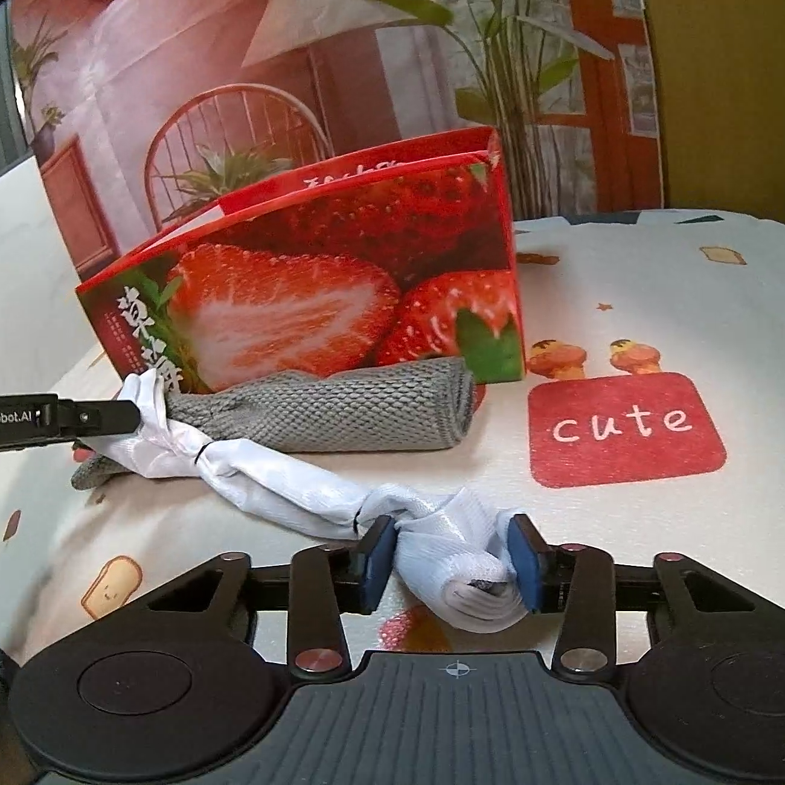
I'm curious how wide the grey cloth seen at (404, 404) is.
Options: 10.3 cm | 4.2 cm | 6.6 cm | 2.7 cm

4.2 cm

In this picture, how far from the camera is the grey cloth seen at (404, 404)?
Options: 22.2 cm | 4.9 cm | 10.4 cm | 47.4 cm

22.2 cm

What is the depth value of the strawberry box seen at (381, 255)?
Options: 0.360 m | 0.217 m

0.217 m

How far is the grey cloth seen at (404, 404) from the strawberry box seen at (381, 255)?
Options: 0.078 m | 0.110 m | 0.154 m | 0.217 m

0.078 m

